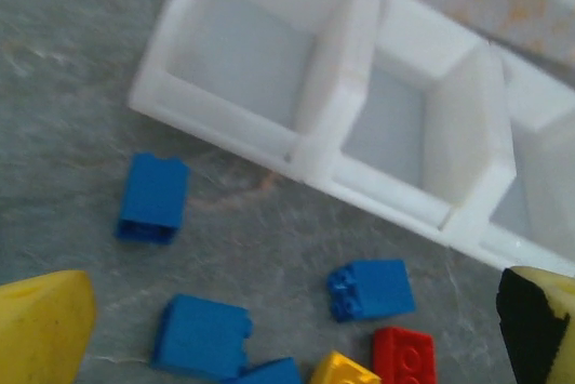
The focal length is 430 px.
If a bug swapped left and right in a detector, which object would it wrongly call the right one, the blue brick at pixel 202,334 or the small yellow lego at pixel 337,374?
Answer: the blue brick
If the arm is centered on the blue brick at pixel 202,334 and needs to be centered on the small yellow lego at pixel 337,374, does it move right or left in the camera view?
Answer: right
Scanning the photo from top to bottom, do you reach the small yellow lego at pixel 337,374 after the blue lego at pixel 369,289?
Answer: yes
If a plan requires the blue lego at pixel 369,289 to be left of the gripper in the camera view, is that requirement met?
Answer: no
